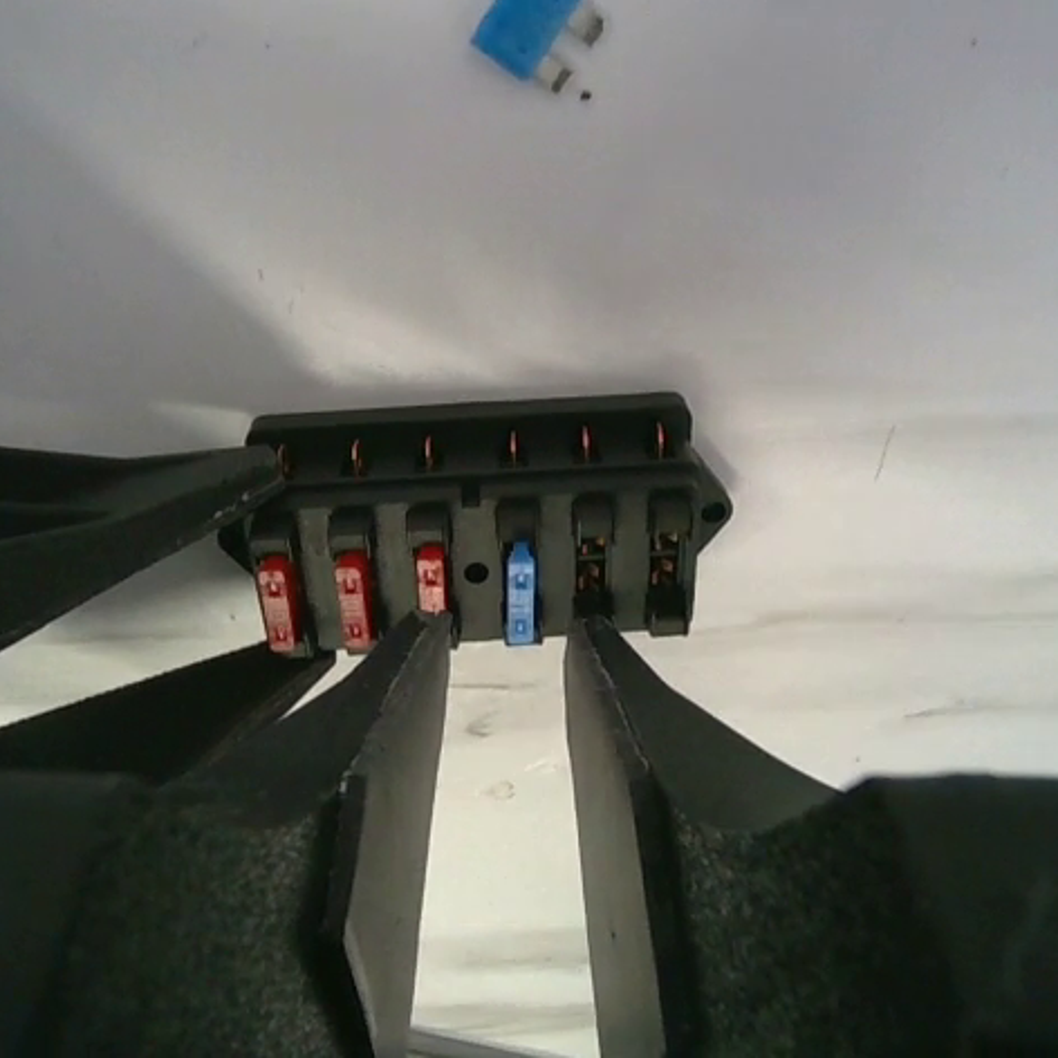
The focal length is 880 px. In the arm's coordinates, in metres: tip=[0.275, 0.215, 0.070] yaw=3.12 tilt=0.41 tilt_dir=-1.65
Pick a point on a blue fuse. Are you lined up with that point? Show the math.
Blue fuse: pixel (523, 633)
Going straight down, the gripper lands at: (490, 551)
Gap right in the picture ≈ 0.006 m
Gap up in the picture ≈ -0.017 m
Picture right, in the arm's axes = (cos(yaw), sin(yaw)) = (cos(3.12), sin(3.12)) = (-1.000, 0.022)
Picture up, in the arm's axes = (-sin(yaw), cos(yaw)) = (-0.022, -1.000)
Move = gap right × picture right + gap up × picture up = 0.006 × (-1.000, 0.022) + (-0.017) × (-0.022, -1.000) = (-0.006, 0.017) m
Goal = tip + move = (0.275, 0.215) + (-0.006, 0.017) = (0.269, 0.232) m
Length of the move = √((-0.006)² + 0.017²) = 0.018 m
Lined up (within 0.02 m)? 0.018 < 0.02, so yes
